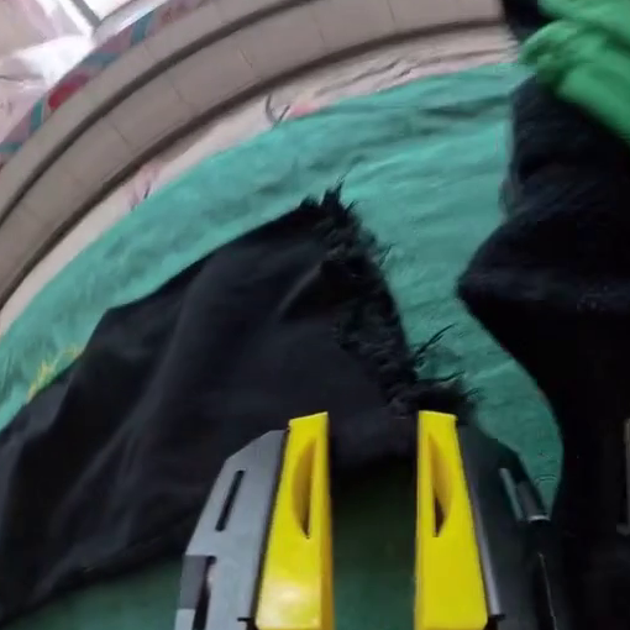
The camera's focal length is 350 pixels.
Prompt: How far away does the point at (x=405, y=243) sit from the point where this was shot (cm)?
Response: 63.3 cm

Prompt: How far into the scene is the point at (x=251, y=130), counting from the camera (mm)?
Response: 1321 mm

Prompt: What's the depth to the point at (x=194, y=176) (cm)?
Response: 115.1 cm

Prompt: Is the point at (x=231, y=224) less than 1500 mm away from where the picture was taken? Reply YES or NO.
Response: YES

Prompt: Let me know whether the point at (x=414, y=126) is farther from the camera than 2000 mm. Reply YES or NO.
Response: NO

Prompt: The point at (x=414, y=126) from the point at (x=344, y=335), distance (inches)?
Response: 26.1 in

